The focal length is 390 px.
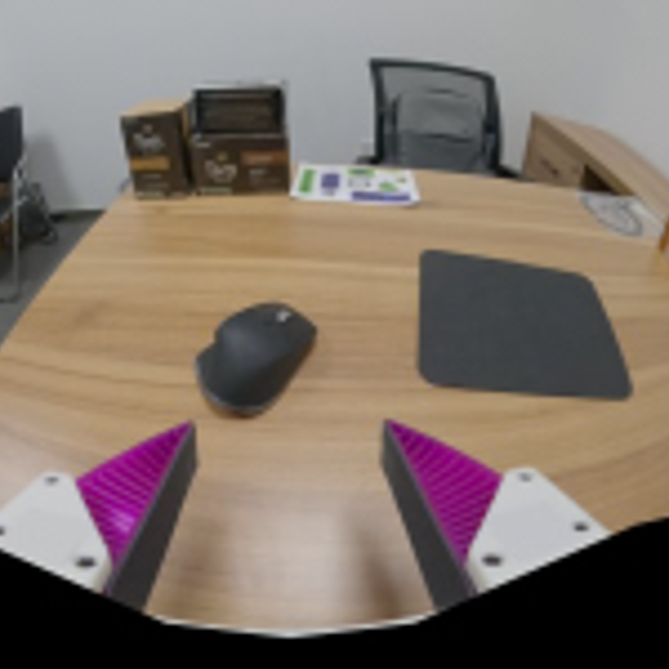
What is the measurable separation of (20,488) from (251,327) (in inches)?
9.82

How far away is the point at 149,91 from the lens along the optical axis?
1.402m

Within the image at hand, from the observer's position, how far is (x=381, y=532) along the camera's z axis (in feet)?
0.799

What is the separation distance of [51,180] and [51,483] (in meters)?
2.371

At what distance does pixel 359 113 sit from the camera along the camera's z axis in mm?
1540

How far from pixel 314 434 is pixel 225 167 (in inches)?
16.54

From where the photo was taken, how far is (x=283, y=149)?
1.680ft

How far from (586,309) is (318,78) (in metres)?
1.519

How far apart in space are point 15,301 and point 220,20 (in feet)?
5.294

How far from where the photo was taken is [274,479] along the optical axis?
0.269 meters

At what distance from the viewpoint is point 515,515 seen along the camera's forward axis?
0.089 meters

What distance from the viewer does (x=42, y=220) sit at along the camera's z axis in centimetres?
169.8

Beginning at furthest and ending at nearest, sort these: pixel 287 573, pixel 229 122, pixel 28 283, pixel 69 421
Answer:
pixel 28 283
pixel 229 122
pixel 69 421
pixel 287 573

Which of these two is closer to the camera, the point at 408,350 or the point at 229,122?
the point at 408,350

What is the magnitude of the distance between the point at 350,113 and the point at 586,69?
1.288 metres

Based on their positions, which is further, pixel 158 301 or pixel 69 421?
pixel 158 301

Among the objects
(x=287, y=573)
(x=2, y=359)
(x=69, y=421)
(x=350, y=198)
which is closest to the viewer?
(x=287, y=573)

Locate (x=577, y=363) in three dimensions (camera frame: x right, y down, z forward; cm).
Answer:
(25.5, 3.9, 34.9)

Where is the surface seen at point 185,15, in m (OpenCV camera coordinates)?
(-0.611, -1.356, 1.159)

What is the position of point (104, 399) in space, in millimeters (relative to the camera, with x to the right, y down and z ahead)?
(-199, 63, 298)

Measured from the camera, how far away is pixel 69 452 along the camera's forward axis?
256 millimetres

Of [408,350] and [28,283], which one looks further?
[28,283]

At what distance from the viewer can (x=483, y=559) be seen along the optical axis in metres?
0.073
